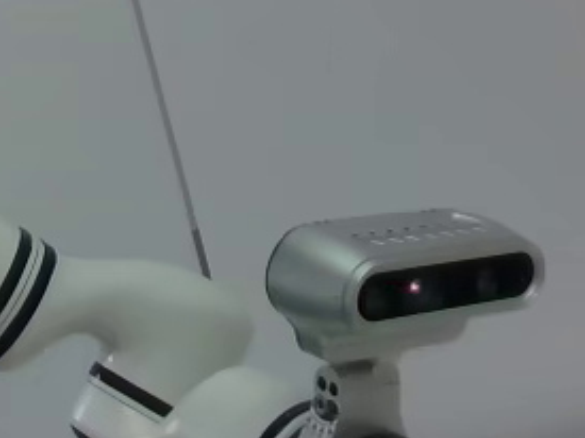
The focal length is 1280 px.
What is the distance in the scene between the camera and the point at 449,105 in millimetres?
924

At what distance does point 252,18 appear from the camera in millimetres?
892

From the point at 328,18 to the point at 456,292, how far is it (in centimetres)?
44.3

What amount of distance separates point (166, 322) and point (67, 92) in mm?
332

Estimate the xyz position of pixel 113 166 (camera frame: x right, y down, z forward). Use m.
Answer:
(-0.123, -0.036, 0.879)

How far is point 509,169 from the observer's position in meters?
0.936

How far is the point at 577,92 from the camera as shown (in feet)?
3.090

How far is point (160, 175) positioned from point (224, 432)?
368mm

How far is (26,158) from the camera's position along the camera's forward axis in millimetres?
866

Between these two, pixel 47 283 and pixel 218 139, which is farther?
pixel 218 139

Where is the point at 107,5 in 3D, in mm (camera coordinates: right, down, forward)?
(-126, -147, 871)

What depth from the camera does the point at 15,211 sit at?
0.868m

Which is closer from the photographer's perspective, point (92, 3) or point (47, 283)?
point (47, 283)

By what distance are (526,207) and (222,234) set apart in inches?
8.63

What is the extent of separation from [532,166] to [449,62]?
9.6 centimetres

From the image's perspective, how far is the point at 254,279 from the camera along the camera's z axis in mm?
904

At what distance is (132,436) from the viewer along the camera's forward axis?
577 mm

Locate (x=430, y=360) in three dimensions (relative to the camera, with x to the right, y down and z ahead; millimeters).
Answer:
(97, 100, 935)

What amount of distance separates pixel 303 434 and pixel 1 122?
428 mm

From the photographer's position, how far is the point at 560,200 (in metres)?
0.945
